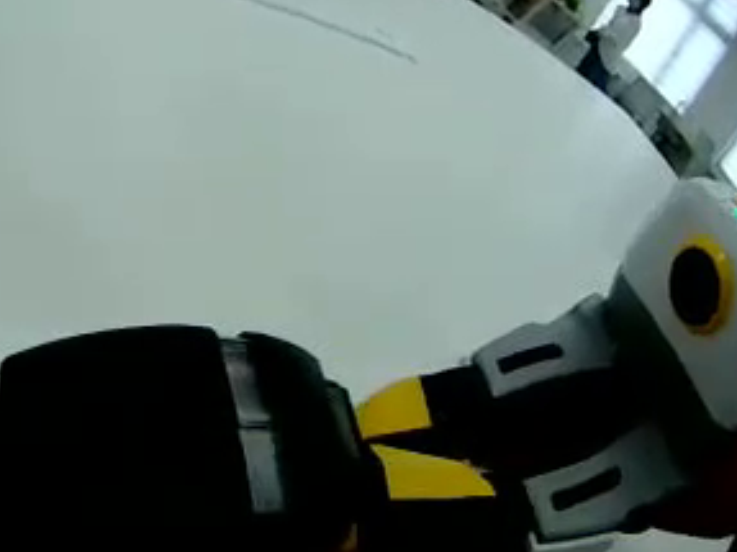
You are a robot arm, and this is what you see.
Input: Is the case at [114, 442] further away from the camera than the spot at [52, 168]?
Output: no
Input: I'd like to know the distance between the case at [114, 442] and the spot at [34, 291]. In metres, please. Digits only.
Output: 0.116
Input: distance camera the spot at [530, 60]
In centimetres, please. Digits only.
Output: 100.2
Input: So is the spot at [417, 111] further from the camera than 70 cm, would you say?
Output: no
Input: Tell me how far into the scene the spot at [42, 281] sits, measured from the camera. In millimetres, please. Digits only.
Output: 161
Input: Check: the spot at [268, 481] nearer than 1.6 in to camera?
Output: no
